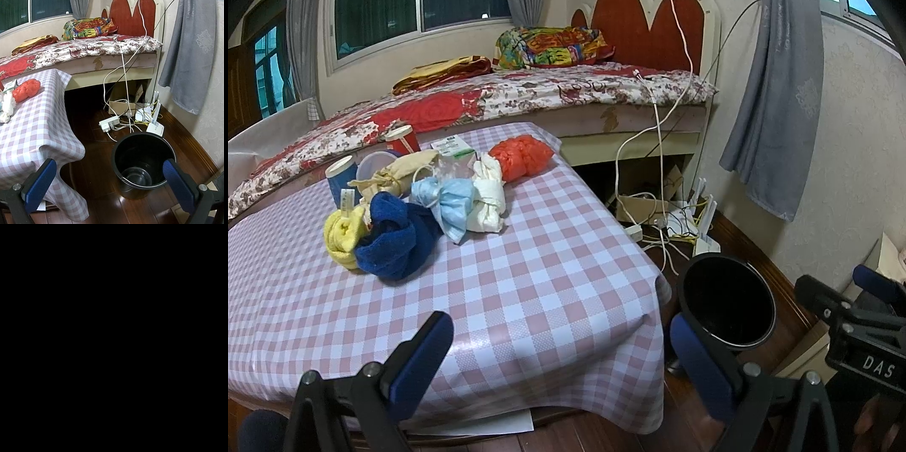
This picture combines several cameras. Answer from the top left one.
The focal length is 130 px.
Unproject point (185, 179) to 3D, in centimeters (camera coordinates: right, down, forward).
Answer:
(5.1, 4.5, 6.8)

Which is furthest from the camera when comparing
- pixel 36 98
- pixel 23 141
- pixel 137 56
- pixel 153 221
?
pixel 137 56

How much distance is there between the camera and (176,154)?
0.674 meters

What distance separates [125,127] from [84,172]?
40.6 cm

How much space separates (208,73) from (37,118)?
0.621 m

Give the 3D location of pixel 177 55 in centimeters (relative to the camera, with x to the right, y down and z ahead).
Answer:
(32.8, -28.7, 53.2)

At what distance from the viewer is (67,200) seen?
219mm

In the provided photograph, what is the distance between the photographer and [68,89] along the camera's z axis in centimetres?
73.9

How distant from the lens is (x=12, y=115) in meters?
0.274

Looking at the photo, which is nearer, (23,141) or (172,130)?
(23,141)

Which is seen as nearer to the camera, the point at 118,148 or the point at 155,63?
the point at 118,148

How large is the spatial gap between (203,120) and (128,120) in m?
0.513

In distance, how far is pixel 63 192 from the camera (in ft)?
0.704

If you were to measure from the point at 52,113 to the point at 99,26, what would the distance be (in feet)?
4.370

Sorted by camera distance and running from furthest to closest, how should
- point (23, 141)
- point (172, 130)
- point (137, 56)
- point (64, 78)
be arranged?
point (172, 130)
point (137, 56)
point (64, 78)
point (23, 141)

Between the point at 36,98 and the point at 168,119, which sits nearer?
the point at 36,98

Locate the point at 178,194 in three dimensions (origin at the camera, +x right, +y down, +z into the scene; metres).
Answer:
(0.049, 0.058, 0.068)

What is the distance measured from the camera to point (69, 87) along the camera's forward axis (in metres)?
0.733

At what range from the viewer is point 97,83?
78.9 centimetres

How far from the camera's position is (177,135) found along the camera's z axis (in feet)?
2.580

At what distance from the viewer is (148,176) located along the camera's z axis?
53.9cm

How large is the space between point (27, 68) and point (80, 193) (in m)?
0.699

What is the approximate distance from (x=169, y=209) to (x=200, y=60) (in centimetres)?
67.2
